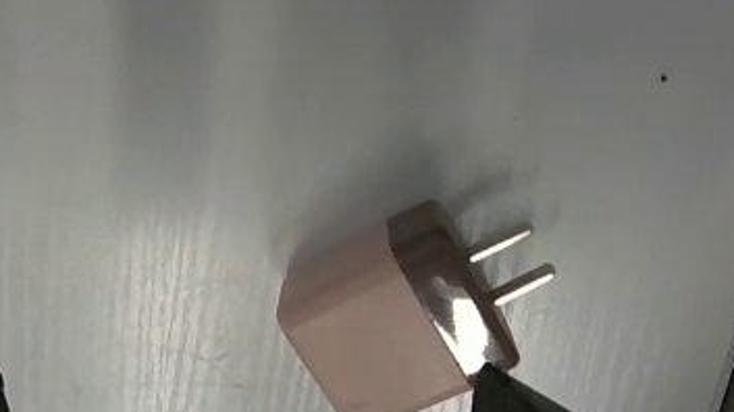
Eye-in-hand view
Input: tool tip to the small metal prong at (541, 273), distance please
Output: Estimated at 9.7 cm.
